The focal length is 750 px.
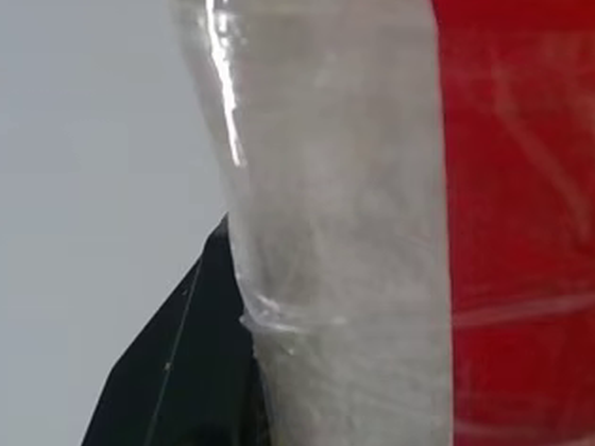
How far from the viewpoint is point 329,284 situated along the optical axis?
0.064 meters

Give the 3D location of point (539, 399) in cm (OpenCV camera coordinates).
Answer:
(2.1, 1.5, 6.4)

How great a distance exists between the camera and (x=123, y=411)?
64 millimetres

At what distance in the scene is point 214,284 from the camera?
0.233 ft

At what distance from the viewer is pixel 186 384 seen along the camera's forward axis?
0.210ft

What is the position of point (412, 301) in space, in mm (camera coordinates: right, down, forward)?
(10, 6, 63)

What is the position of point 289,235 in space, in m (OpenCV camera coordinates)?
(0.000, 0.001, 0.064)

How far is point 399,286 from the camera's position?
6.3 centimetres

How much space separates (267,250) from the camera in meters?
0.065

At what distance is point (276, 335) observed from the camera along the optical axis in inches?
2.61

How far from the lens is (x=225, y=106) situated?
6.3cm

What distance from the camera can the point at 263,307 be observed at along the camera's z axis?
2.62 inches
